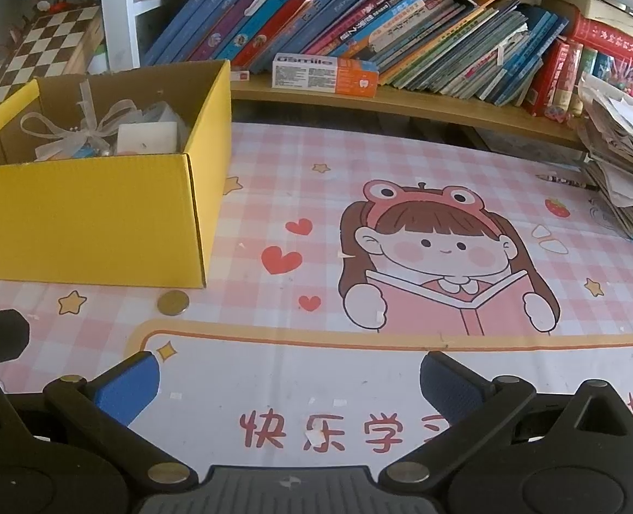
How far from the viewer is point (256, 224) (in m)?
0.372

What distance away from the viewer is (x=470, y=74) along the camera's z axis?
55.8cm

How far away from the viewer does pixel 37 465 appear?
0.155 ft

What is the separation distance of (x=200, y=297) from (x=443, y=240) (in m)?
0.229

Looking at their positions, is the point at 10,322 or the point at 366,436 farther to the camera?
the point at 366,436

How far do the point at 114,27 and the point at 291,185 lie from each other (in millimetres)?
329

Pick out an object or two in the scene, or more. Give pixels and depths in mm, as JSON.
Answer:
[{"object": "yellow cardboard box", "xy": [83, 217], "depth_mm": 249}, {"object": "round brass coin", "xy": [173, 303], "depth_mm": 295}, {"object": "toothpaste carton", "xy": [326, 74], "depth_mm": 515}]

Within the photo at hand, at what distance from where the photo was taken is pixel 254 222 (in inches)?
14.70

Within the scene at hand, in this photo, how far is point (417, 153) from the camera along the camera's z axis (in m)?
0.508

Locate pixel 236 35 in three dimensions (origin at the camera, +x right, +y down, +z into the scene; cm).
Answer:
(-11.2, -32.6, 52.6)

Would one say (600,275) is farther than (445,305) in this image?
Yes

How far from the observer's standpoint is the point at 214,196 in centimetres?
34.7

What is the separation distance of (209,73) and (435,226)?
281mm

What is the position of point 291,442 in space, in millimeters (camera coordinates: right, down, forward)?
(-13, 112, 227)

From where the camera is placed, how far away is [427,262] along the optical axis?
1.166 ft

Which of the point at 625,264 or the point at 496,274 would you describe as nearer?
the point at 496,274

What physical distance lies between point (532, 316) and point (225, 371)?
25.8 cm

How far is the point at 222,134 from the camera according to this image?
36.9cm
